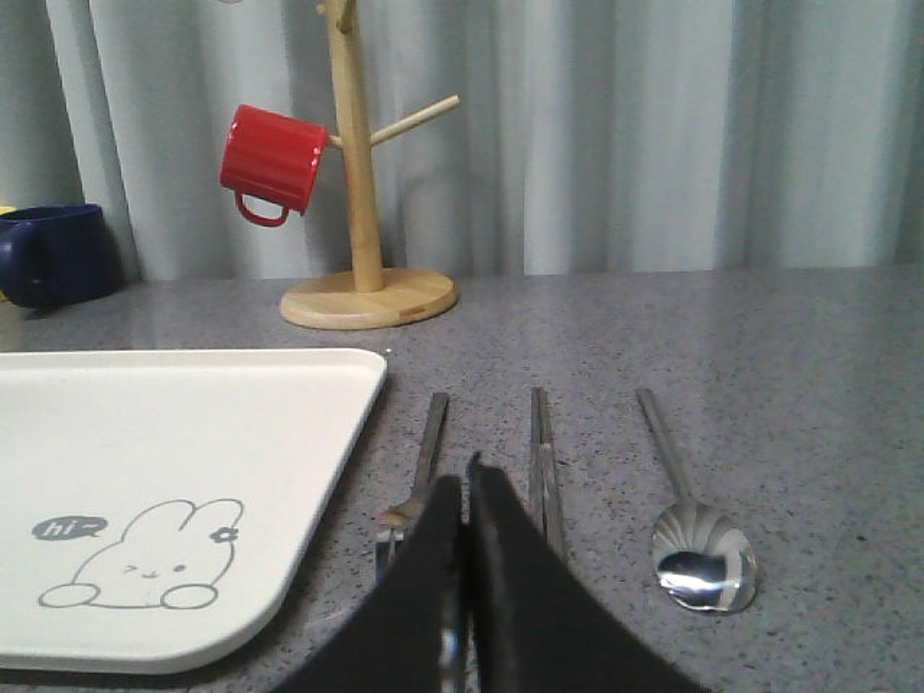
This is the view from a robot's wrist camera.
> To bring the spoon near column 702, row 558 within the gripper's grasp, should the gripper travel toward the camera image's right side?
Yes.
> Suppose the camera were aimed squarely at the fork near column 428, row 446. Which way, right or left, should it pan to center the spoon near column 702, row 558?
Right.
